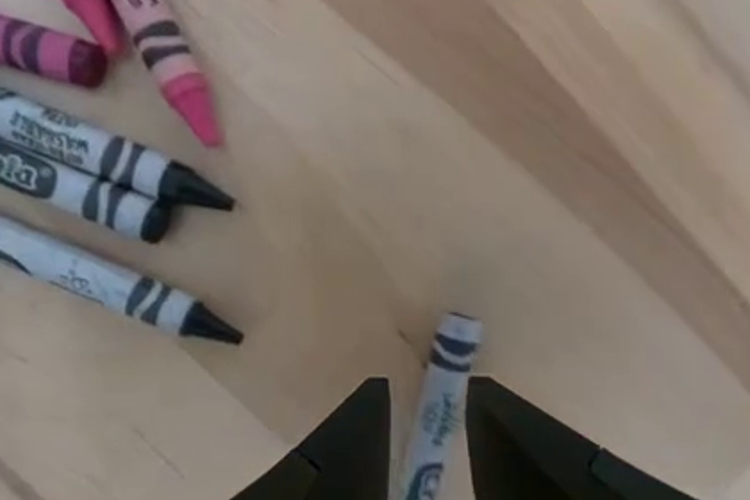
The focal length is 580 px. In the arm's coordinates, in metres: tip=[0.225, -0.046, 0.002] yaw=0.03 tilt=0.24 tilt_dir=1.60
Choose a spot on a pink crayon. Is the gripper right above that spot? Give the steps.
Pink crayon: at (38, 52)
Going straight down, the gripper lands at: (430, 382)
Offset right in the image ≈ -0.073 m
Offset up in the image ≈ 0.063 m
Image right, in the arm's axes = (cos(yaw), sin(yaw)) = (cos(0.03), sin(0.03)) = (1.000, 0.030)
Image up, in the arm's axes = (-sin(yaw), cos(yaw)) = (-0.030, 1.000)
Move = offset right * image right + offset up * image up = -0.073 * (1.000, 0.030) + 0.063 * (-0.030, 1.000) = (-0.075, 0.061) m
Target = tip + move = (0.225, -0.046) + (-0.075, 0.061) = (0.150, 0.015) m
Length of the move = sqrt((-0.075)^2 + 0.061^2) = 0.097 m
Lined up (within 0.02 m)? 0.097 >= 0.02, so no
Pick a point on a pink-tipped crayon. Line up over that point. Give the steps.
Pink-tipped crayon: at (141, 0)
Going straight down, the gripper lands at: (430, 382)
Offset right in the image ≈ -0.054 m
Offset up in the image ≈ 0.073 m
Image right, in the arm's axes = (cos(yaw), sin(yaw)) = (cos(0.03), sin(0.03)) = (1.000, 0.030)
Image up, in the arm's axes = (-sin(yaw), cos(yaw)) = (-0.030, 1.000)
Move = offset right * image right + offset up * image up = -0.054 * (1.000, 0.030) + 0.073 * (-0.030, 1.000) = (-0.056, 0.071) m
Target = tip + move = (0.225, -0.046) + (-0.056, 0.071) = (0.169, 0.025) m
Length of the move = sqrt((-0.056)^2 + 0.071^2) = 0.090 m
Lined up before moving (within 0.02 m)? 0.090 >= 0.02, so no
